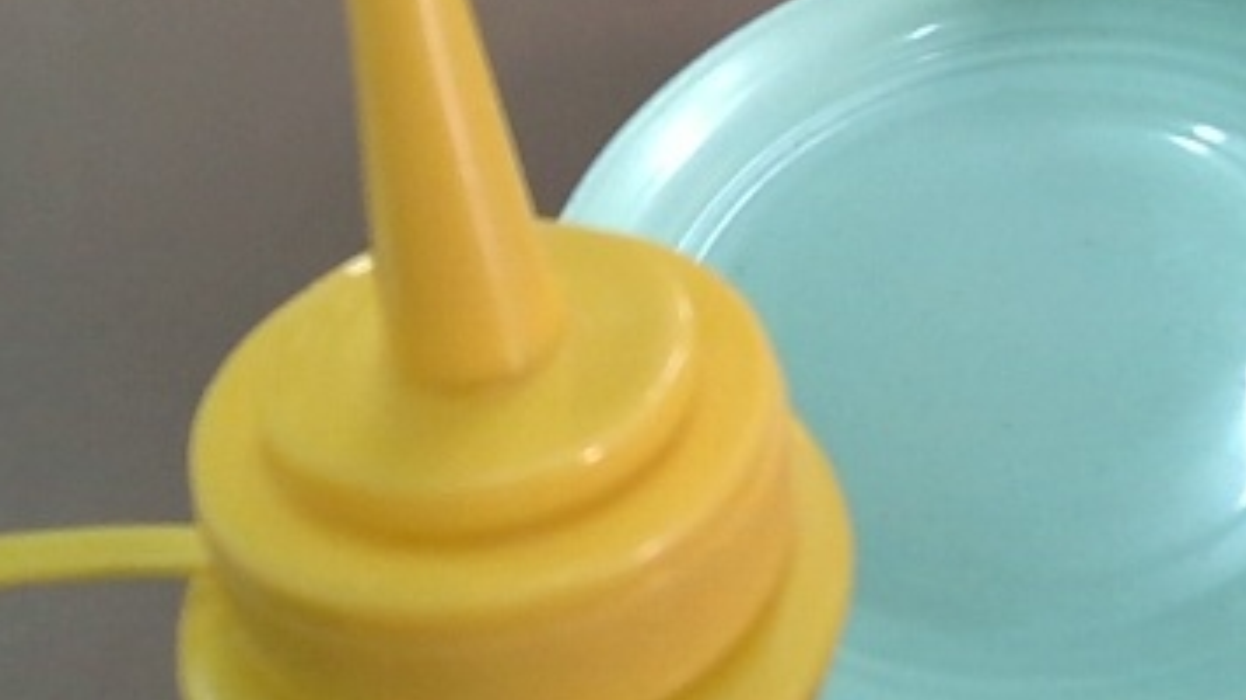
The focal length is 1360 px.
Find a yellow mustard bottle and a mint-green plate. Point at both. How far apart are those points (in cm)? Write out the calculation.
Yellow mustard bottle: at (516, 607), depth: about 7.9 cm
Mint-green plate: at (1177, 271), depth: about 26.9 cm
Offset across the image: about 10.3 cm
Depth offset = 26.9 - 7.9 = 19.0 cm
Distance = sqrt(offset across the image^2 + depth offset^2) = sqrt(10.3^2 + 19.0^2) = 21.6 cm
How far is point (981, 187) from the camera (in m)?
0.299
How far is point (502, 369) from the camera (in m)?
0.085
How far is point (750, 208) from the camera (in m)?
0.311
